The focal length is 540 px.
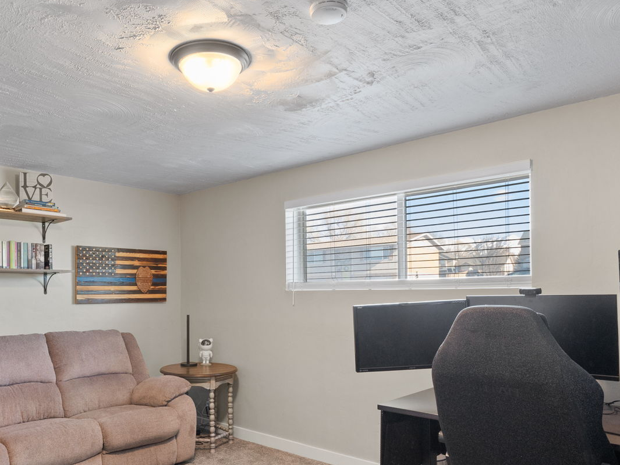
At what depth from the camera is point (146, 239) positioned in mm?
4902

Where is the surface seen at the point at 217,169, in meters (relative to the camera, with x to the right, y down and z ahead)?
(-0.74, -0.48, 4.27)

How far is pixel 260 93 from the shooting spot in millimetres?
2772

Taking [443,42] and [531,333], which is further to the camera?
[443,42]

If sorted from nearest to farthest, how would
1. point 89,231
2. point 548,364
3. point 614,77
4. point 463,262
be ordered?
point 548,364
point 614,77
point 463,262
point 89,231

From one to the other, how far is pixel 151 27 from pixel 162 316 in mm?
3381

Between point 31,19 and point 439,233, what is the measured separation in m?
2.62

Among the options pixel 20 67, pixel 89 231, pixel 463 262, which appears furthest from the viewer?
pixel 89 231

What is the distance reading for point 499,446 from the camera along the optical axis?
190 cm

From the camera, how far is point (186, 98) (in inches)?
109

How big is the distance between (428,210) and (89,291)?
2.78 meters

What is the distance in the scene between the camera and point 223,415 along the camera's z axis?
4579 millimetres

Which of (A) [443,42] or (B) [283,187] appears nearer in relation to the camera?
(A) [443,42]

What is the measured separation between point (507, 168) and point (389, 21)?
5.02 ft

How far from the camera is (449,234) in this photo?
3.61m

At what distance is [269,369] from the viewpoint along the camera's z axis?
441 cm

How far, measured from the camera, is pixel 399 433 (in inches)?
107

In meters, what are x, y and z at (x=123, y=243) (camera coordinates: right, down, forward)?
(-1.68, 0.10, 4.70)

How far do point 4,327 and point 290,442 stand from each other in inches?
93.9

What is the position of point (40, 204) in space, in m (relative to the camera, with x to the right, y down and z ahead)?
(-2.03, -0.21, 3.91)

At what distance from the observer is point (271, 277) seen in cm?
445

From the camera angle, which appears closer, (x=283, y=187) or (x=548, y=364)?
(x=548, y=364)

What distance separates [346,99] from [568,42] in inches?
38.9
